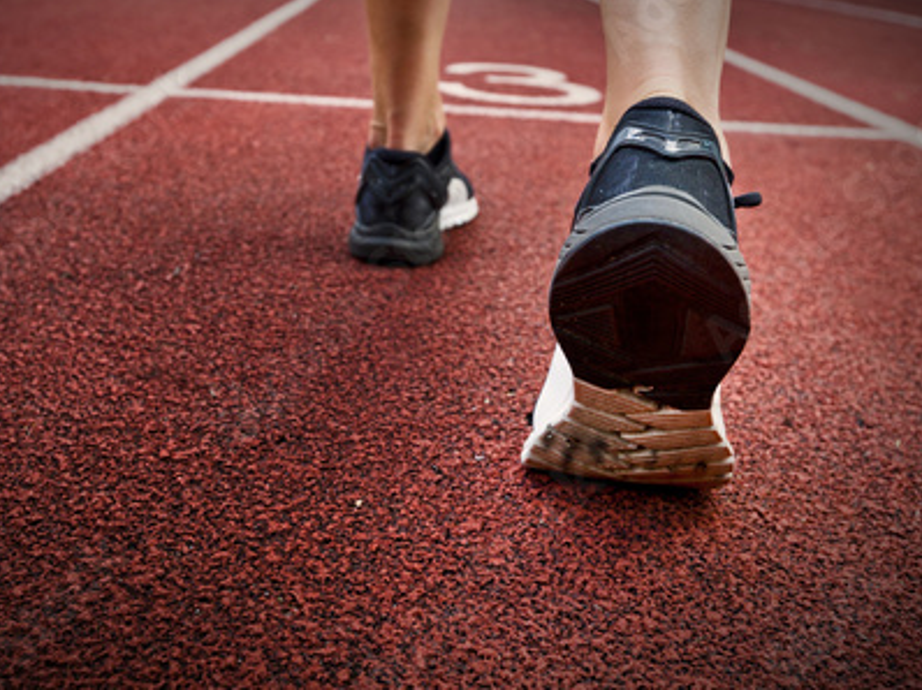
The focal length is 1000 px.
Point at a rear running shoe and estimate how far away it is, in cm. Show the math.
Pixel: (647, 311)
Endpoints: (624, 478), (675, 103)
Span in the image = √((675 - 624)² + (478 - 103)²) = 378 px
True span ≈ 18.2 cm
Depth = focal length × true span / span in the image = 1000 × 18.2 / 378 = 48.1 cm
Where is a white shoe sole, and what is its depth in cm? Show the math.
Pixel: (624, 436)
Endpoints: (533, 415), (733, 457)
Span in the image = √((733 - 533)² + (457 - 415)²) = 204 px
True span ≈ 10.5 cm
Depth = focal length × true span / span in the image = 1000 × 10.5 / 204 = 51.5 cm
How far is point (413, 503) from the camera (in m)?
0.519
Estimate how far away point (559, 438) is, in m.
0.523
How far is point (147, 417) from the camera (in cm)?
57.0
